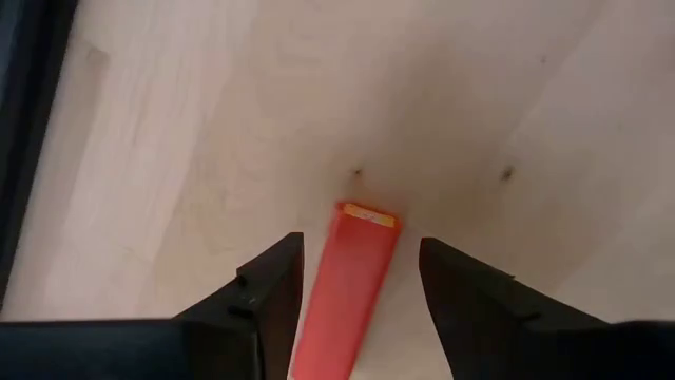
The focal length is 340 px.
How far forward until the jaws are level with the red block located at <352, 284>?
approx. 8 millimetres
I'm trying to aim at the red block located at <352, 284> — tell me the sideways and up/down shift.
left by 6 millimetres / down by 18 millimetres
